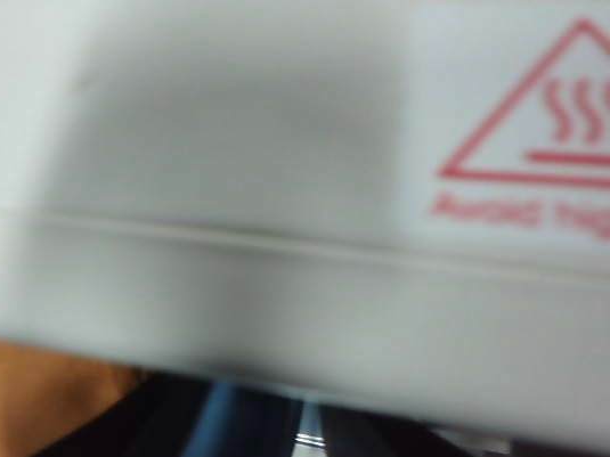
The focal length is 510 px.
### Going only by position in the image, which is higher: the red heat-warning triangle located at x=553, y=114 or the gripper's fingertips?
the red heat-warning triangle located at x=553, y=114

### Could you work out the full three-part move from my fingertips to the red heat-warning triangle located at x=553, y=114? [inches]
1.6 to the right; 2.6 up; 1.6 back

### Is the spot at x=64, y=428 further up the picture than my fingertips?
no

